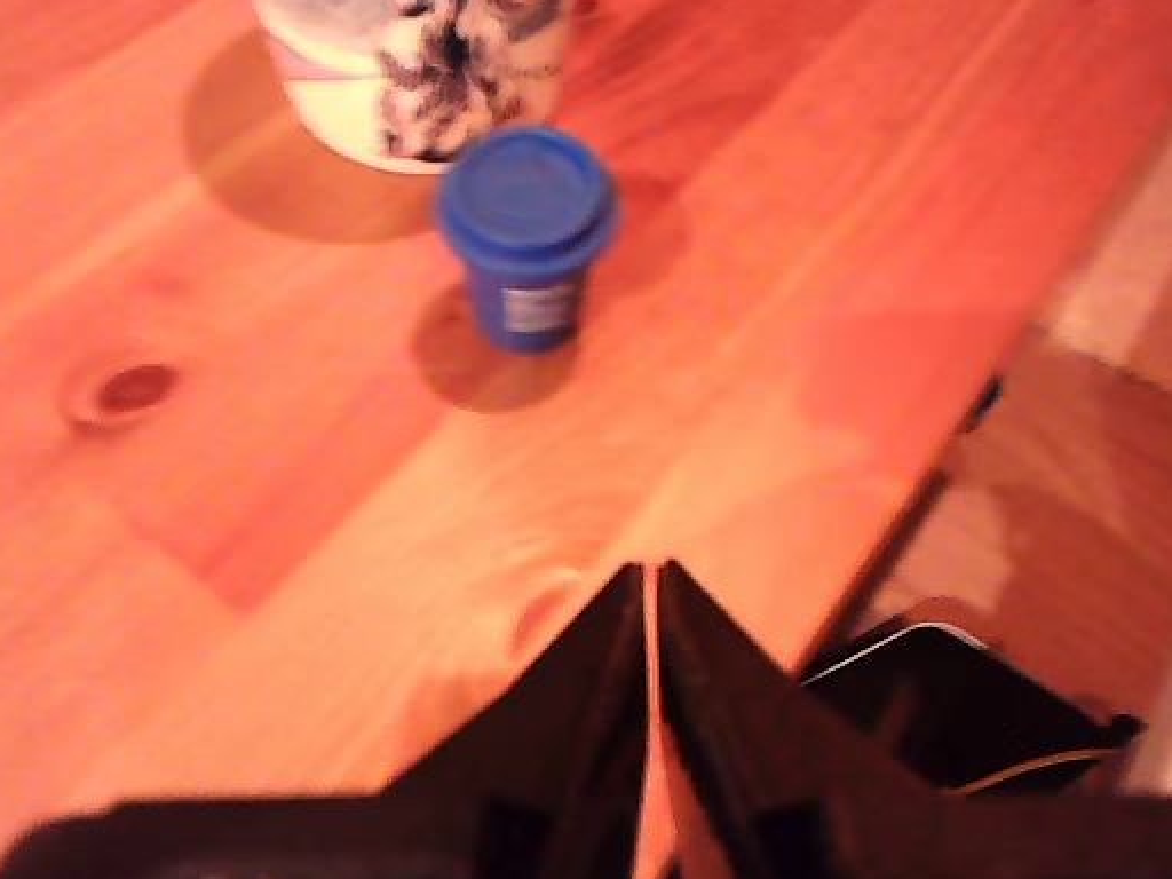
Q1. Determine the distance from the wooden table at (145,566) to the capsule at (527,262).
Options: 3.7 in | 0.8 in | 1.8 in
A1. 3.7 in

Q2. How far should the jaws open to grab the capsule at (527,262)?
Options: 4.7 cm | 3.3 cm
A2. 3.3 cm

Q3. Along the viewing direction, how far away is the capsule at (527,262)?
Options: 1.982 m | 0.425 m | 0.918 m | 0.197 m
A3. 0.197 m

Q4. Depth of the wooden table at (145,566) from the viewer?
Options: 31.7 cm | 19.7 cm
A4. 19.7 cm

